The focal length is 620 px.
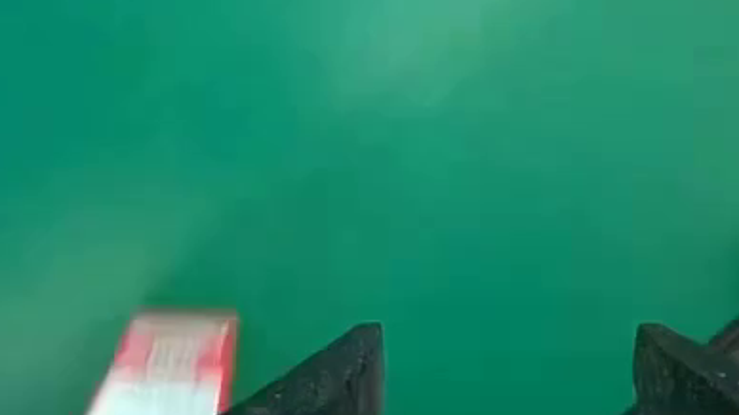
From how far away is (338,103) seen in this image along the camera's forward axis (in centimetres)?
28.2

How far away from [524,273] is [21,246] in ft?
0.750

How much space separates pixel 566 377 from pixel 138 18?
0.279 meters

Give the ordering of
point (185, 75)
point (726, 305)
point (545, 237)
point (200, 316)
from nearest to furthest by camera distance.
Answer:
point (185, 75) < point (200, 316) < point (545, 237) < point (726, 305)

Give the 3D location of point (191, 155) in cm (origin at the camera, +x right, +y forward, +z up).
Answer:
(-7.4, 27.4, 2.2)

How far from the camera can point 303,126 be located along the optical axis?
281mm

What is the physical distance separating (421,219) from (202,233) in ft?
0.328

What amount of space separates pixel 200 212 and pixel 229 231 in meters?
0.014

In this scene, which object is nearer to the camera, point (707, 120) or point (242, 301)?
point (242, 301)

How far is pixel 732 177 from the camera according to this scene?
1.102 feet

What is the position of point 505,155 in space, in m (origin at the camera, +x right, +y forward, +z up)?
(0.068, 0.304, 0.026)

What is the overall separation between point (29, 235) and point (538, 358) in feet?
0.822

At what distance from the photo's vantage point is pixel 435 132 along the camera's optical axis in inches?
11.58

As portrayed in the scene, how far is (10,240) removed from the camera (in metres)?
0.268

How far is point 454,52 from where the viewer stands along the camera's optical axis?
28.8 cm

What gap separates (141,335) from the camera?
27.1 cm

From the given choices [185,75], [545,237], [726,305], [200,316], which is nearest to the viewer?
[185,75]

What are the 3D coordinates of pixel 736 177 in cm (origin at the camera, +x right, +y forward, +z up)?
(21.5, 33.7, 1.8)

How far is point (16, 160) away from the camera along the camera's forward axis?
10.30 inches

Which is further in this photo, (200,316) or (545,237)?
(545,237)

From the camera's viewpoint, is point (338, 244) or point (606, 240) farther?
point (606, 240)

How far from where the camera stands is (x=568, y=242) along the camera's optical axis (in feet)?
1.058

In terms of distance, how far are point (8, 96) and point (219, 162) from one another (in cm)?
7.9
